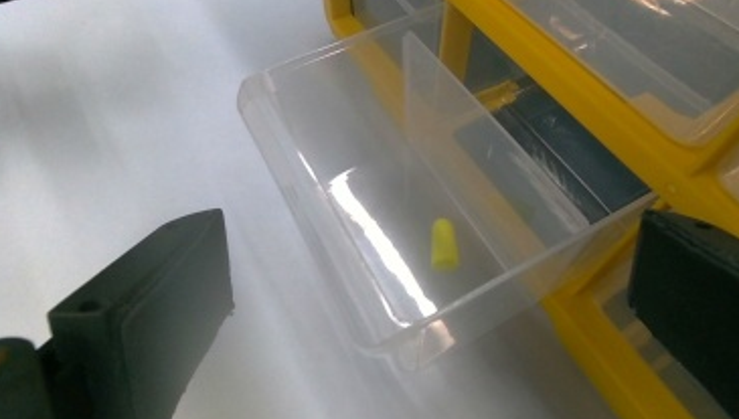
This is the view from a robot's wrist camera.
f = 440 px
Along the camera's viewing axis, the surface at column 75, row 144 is 12 inches out.
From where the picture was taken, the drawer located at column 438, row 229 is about 8 inches away.
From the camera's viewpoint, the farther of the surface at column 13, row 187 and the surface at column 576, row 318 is the surface at column 13, row 187.
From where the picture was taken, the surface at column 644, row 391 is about 7 inches away.
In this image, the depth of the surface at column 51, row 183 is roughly 11 inches.
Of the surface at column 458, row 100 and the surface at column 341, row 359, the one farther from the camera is the surface at column 341, row 359.
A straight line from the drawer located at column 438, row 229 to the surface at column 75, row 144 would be 10 inches long.
